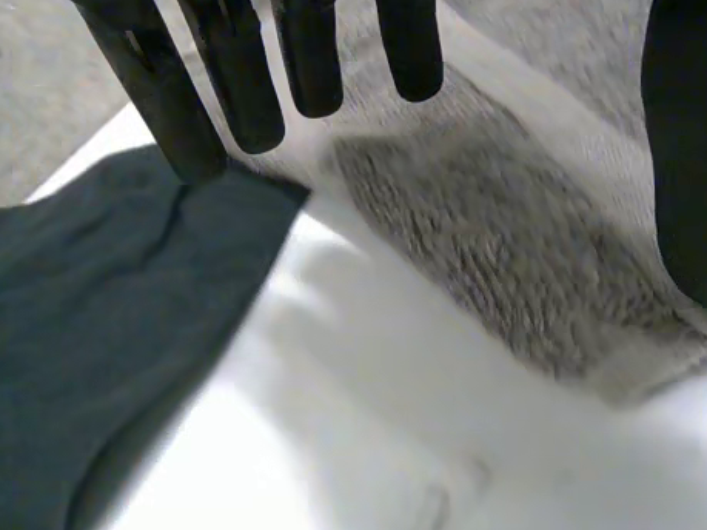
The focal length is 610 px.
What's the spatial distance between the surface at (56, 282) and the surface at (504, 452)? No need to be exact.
9 inches

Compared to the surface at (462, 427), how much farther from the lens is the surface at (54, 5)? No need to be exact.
18 inches

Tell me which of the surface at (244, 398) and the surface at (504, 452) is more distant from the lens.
The surface at (244, 398)

